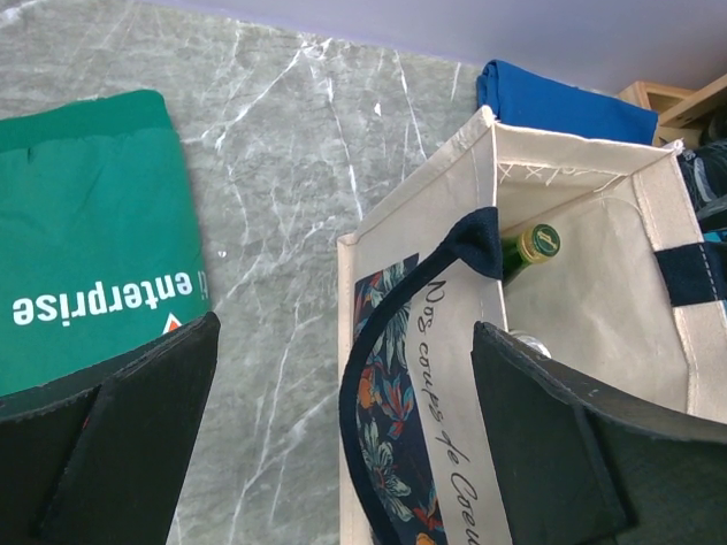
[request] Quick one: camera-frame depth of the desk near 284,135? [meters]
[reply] 0.49
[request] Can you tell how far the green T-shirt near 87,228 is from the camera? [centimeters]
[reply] 35
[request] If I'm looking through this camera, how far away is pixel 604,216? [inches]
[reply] 13
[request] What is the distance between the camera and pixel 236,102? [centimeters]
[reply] 48
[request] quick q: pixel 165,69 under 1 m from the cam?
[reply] yep
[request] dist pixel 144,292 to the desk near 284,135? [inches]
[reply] 9
